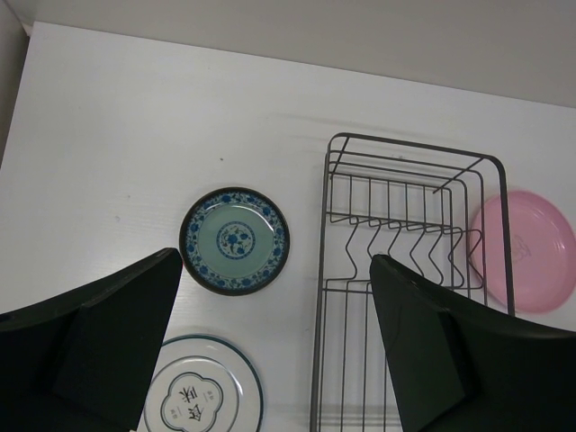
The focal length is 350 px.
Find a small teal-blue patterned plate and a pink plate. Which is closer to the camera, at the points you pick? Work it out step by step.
Small teal-blue patterned plate: pixel (235, 236), depth: about 49.9 cm
Pink plate: pixel (543, 238), depth: about 58.8 cm
Compare the depths: 49.9 < 58.8
Closer to the camera: small teal-blue patterned plate
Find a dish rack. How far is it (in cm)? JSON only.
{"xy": [402, 200], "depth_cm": 56.1}
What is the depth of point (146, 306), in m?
0.12
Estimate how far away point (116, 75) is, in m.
0.52
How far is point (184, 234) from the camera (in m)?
0.48
